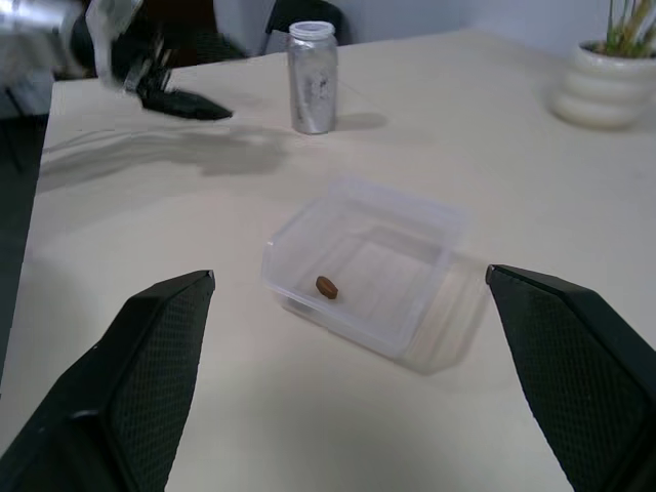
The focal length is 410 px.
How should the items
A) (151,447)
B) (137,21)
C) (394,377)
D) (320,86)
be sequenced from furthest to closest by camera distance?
1. (320,86)
2. (137,21)
3. (394,377)
4. (151,447)

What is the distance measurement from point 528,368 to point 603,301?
21 millimetres

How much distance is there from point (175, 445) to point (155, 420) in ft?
0.042

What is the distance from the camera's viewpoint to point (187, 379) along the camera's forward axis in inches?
3.26

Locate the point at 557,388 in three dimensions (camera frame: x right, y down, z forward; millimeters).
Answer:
(44, 26, 74)

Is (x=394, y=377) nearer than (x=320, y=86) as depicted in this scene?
Yes

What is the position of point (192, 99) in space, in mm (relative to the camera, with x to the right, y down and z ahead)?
(-116, -132, 365)

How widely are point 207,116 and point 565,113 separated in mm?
422

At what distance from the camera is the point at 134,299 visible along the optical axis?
76 millimetres

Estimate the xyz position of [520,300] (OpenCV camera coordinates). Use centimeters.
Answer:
(4.4, 1.2, 8.9)

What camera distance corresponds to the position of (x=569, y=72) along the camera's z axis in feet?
1.576

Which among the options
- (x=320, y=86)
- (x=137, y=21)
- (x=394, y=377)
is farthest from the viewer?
(x=320, y=86)

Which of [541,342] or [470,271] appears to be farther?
[470,271]

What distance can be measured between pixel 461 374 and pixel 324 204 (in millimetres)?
184

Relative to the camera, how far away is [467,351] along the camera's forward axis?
0.804ft

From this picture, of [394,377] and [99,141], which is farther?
[99,141]

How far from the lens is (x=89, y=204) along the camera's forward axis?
36.8 cm

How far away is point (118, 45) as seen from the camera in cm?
32.0

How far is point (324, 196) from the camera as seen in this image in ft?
1.207

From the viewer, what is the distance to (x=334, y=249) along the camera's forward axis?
31.8cm

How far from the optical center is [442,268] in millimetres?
293

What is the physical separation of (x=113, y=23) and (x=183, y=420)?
329mm

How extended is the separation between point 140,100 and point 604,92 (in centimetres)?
49.1
